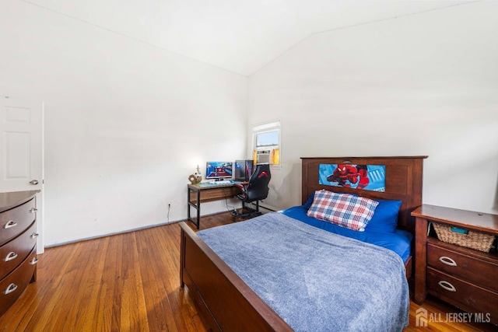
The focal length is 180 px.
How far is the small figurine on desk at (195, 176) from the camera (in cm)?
350.8
